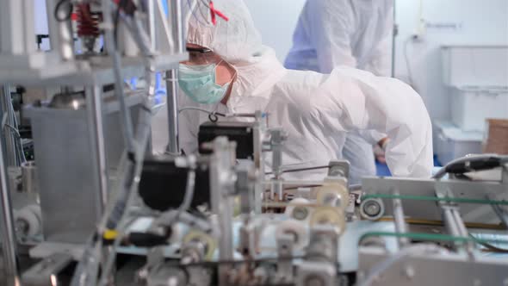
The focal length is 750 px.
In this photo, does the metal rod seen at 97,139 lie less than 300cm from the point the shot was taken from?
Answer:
yes
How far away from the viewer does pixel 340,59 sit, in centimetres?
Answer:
The range from the camera to pixel 340,59 is 308.1cm.
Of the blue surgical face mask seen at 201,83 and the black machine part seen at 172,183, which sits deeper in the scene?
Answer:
Of the two, the blue surgical face mask seen at 201,83 and the black machine part seen at 172,183, the farther is the blue surgical face mask.
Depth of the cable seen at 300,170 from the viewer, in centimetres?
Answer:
The cable seen at 300,170 appears at a camera distance of 188.5cm.
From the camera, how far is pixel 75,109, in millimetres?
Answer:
In camera coordinates, pixel 75,109 has a depth of 1423mm.
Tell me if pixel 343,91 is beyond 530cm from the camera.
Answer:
no
